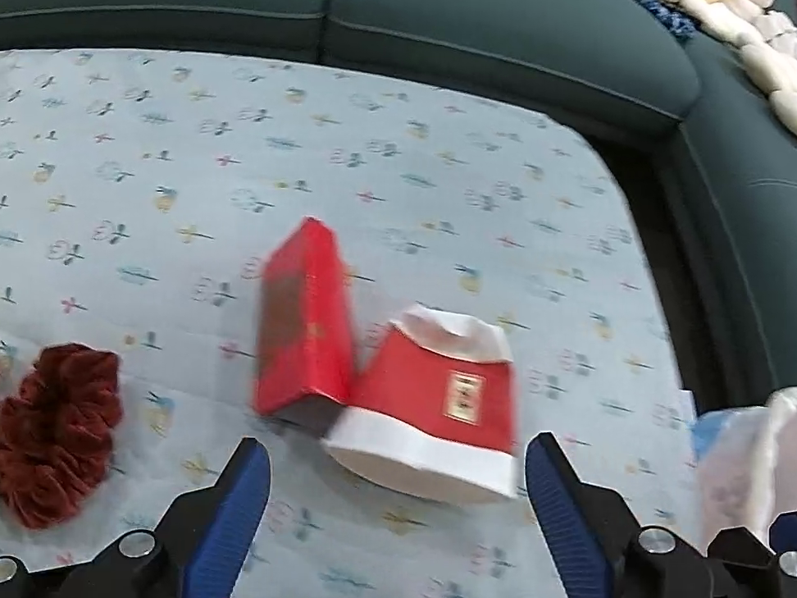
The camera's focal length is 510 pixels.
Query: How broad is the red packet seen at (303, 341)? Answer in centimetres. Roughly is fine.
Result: 5 centimeters.
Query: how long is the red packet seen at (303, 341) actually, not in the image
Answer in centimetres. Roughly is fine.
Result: 10 centimeters.
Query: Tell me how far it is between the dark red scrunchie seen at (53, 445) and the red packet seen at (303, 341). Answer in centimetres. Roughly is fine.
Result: 13 centimeters.
